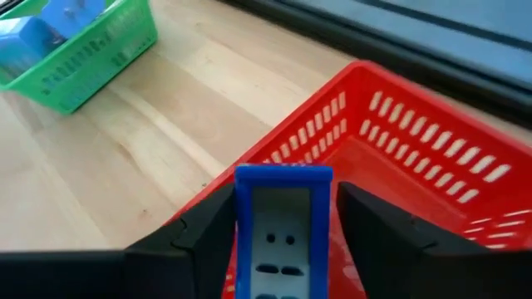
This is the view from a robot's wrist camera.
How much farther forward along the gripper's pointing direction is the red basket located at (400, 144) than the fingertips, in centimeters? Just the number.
5.7
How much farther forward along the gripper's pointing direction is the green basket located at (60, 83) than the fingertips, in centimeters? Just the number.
14.0
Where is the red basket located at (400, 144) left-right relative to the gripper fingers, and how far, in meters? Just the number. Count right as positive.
0.071
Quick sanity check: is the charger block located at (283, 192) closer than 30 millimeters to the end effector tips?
Yes
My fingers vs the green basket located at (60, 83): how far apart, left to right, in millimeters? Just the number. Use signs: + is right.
-188
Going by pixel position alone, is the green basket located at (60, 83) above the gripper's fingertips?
Yes
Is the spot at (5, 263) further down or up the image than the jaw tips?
Down
